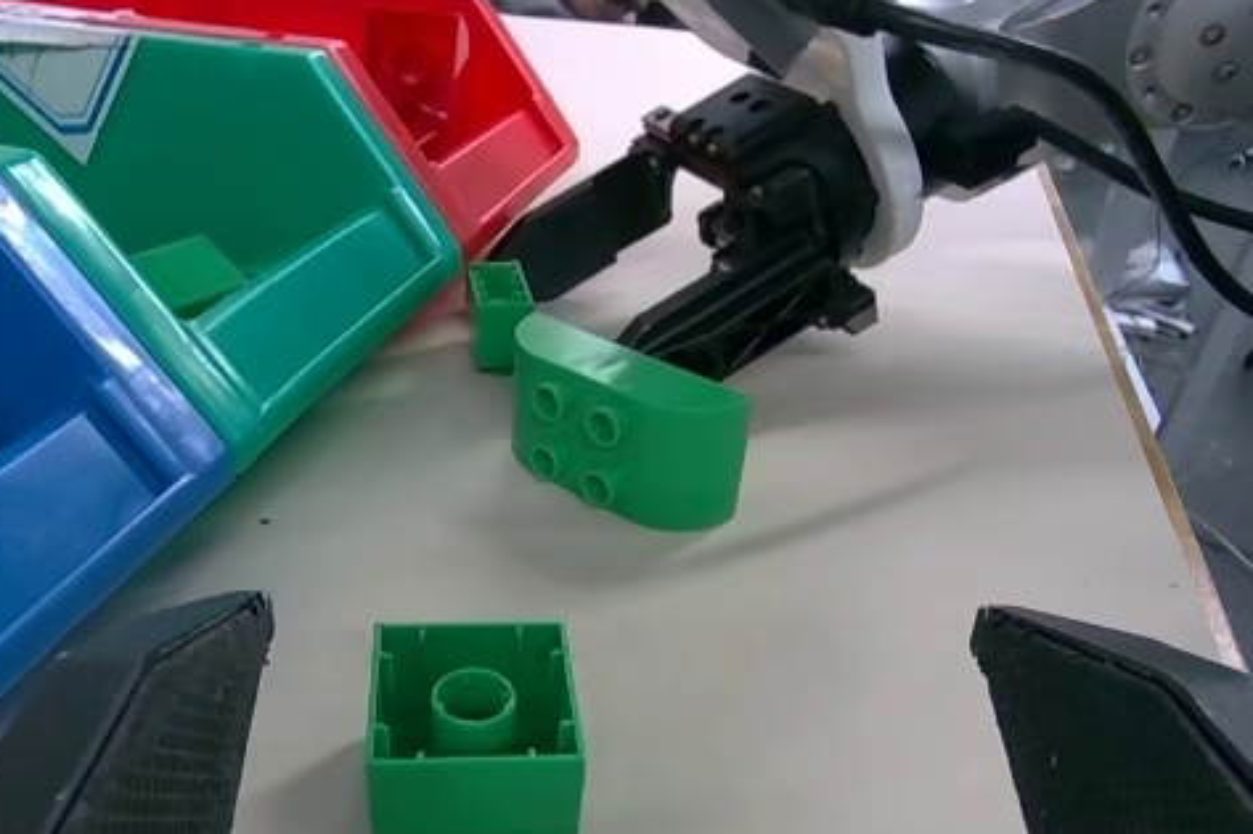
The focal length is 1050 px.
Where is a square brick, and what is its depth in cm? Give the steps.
Pixel: (478, 734)
Endpoints: (368, 738), (580, 733)
Apparent span = sqrt((580 - 368)^2 + (738 - 733)^2) = 212 px
Physical span: about 3.1 cm
Distance = focal length * physical span / apparent span = 1050 * 3.1 / 212 = 15.4 cm
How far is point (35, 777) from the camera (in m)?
0.066
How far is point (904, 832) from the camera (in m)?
0.169
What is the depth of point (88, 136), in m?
0.290
